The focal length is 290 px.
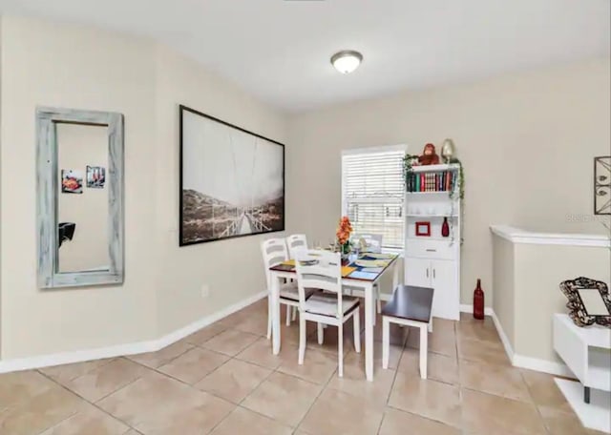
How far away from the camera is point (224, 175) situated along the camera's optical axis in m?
3.21

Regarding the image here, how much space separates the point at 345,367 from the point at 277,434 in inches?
31.0

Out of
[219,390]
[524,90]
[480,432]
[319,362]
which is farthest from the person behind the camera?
[524,90]

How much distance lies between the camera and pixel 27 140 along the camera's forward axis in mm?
2148

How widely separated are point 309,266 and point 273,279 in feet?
1.54

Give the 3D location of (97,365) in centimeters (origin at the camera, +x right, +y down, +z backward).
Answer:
(-159, 114, -222)

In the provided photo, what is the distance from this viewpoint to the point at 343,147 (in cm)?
400

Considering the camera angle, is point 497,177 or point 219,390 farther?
point 497,177

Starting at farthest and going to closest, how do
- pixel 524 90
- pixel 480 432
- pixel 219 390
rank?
1. pixel 524 90
2. pixel 219 390
3. pixel 480 432

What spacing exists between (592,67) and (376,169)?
2.21 meters

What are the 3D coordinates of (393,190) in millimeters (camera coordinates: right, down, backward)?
(1142, -352, -3760)

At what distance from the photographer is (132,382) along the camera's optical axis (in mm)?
2018

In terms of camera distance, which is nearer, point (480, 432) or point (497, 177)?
point (480, 432)

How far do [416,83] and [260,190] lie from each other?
7.38 feet

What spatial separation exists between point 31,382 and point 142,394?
861mm

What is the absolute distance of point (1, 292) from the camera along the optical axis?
211cm

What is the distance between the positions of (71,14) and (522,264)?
12.3 ft

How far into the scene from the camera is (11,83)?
2109mm

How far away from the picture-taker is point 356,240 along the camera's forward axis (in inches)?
123

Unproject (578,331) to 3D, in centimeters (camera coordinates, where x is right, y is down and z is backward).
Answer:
(146, 61, -156)

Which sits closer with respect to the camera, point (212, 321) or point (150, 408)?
point (150, 408)

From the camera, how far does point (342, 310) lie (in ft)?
6.99

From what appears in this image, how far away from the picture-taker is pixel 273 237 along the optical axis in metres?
4.06
